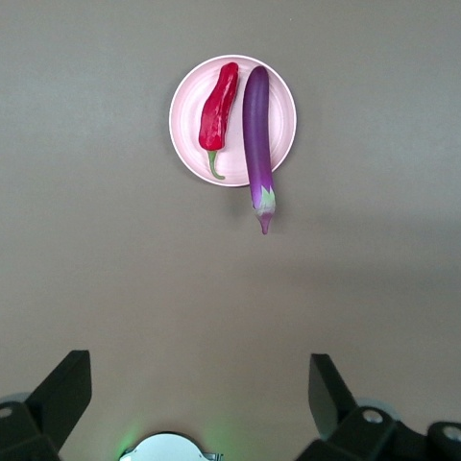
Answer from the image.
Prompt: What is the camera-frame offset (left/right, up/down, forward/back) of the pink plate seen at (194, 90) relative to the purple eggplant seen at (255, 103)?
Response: 9.4cm to the left / 2.9cm up / 2.6cm forward.

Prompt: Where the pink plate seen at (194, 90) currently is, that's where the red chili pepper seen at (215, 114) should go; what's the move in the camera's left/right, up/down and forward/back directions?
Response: 3.3cm to the left / 4.2cm up / 1.3cm forward.

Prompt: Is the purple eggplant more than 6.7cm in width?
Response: No.

